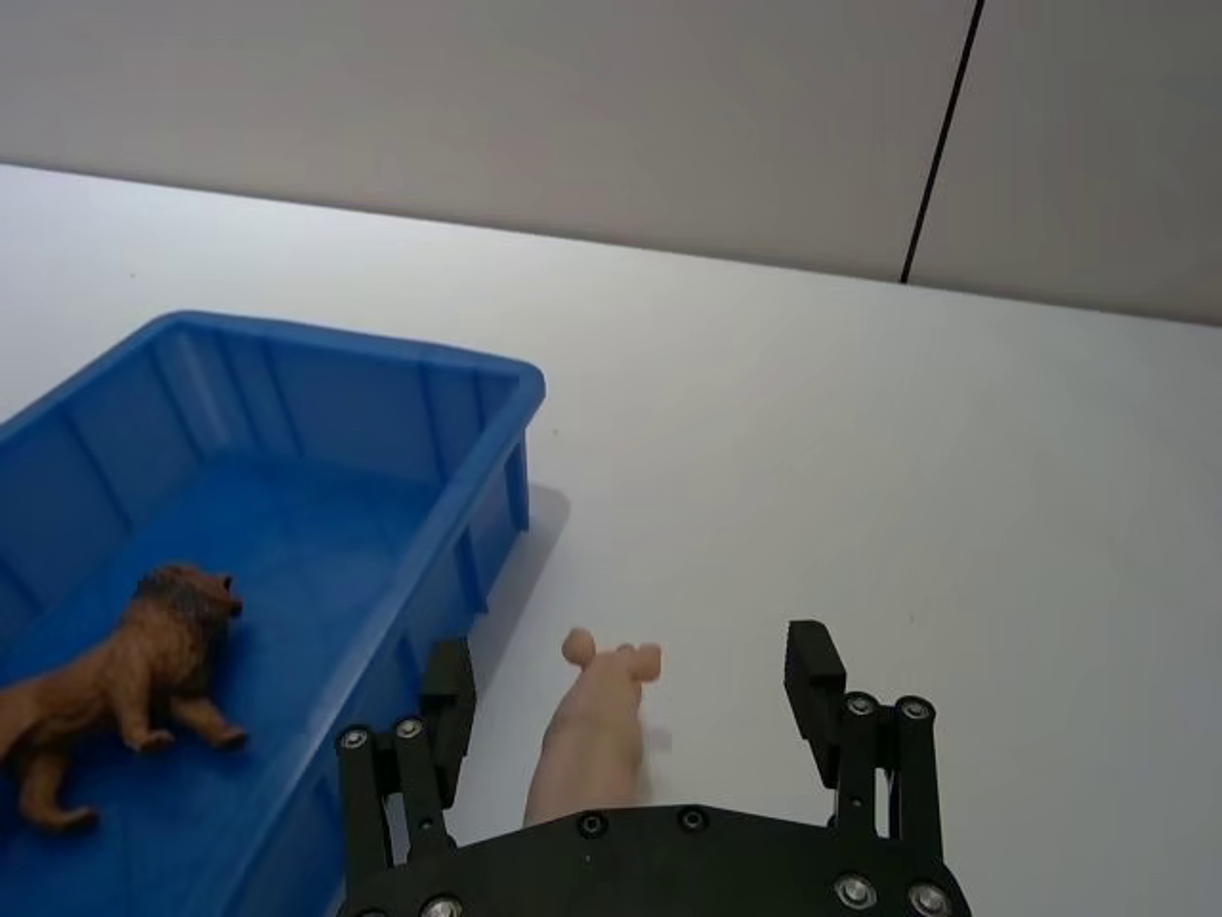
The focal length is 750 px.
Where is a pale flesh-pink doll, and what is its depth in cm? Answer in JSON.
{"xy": [598, 736], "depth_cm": 20.5}
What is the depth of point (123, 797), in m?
0.233
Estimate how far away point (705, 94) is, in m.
0.467
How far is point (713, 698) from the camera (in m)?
0.267
